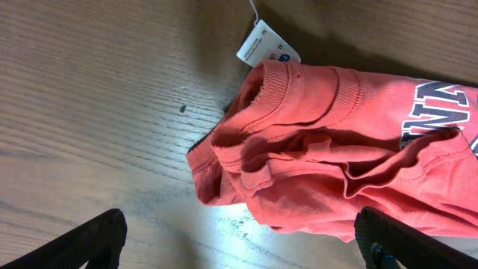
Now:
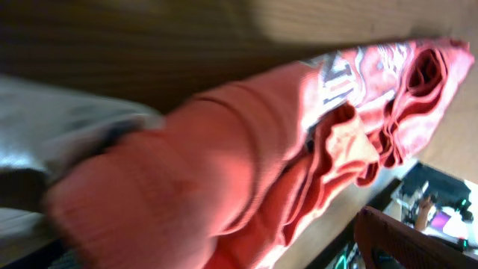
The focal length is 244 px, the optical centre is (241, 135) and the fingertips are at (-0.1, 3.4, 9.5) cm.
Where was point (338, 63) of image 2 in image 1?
[448, 88]
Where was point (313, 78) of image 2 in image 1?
[409, 85]
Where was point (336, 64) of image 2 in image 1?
[445, 88]
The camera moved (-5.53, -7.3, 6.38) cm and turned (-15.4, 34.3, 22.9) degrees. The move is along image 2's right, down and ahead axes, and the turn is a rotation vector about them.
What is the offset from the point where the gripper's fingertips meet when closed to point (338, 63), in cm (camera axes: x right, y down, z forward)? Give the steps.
In image 1: (448, 88)
Lens distortion: small
Corrected for the turn = (448, 88) rotated by (15.4, -34.3, -22.9) degrees = (239, -9)
Parallax in x = 239 - 338 = -99 px
Pixels from centre = 239 - 241 = -2 px
Depth = (focal length × move right - pixels from centre × move ahead) / parallax = (244 × (-5.53) - (-2) × 6.38) / (-99) = (-1349.32 - (-12.76)) / (-99) = -1336.56 / (-99) = 13.5 cm
Right of the camera = (x - centre x) × depth / focal length = (338 - 241) × 13.5 / 244 = 5.4 cm
Down from the camera = (y - centre y) × depth / focal length = (63 - 135) × 13.5 / 244 = -4.0 cm
Offset = (right, down, depth) - fingertips = (5.4, -4.0, 13.5) - (-0.1, 3.4, 9.5) = (5.5, -7.4, 4.0) cm
Between the fingers? no
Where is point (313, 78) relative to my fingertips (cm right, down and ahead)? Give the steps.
In image 1: (409, 85)
Lens distortion: small
Corrected for the turn = (409, 85) rotated by (15.4, -34.3, -22.9) degrees = (211, -6)
Parallax in x = 211 - 313 = -102 px
Pixels from centre = 211 - 241 = -30 px
Depth = (focal length × move right - pixels from centre × move ahead) / parallax = (244 × (-5.53) - (-30) × 6.38) / (-102) = (-1349.32 - (-191.4)) / (-102) = -1157.92 / (-102) = 11.4 cm
Right of the camera = (x - centre x) × depth / focal length = (313 - 241) × 11.4 / 244 = 3.4 cm
Down from the camera = (y - centre y) × depth / focal length = (78 - 135) × 11.4 / 244 = -2.7 cm
Offset = (right, down, depth) - fingertips = (3.4, -2.7, 11.4) - (-0.1, 3.4, 9.5) = (3.5, -6.1, 1.9) cm
Between the fingers? no
